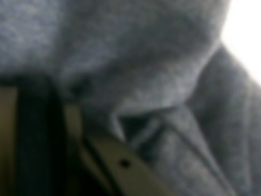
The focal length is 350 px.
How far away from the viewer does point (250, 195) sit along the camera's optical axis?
0.384 feet

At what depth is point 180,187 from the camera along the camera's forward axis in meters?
0.105

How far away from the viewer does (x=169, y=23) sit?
0.339 feet

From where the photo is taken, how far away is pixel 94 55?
102 millimetres

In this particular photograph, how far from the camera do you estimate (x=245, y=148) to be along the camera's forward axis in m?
0.118

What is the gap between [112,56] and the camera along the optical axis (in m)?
0.103

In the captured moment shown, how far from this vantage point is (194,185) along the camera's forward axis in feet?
0.346

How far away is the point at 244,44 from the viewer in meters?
0.141

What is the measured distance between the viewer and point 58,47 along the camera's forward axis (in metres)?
0.101

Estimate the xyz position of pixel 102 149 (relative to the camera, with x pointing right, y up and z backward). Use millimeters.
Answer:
(-7, -13, -86)

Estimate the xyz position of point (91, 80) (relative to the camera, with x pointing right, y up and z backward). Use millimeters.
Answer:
(-12, 5, -104)

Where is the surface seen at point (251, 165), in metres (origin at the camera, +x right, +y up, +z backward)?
(0.035, -0.021, -0.119)
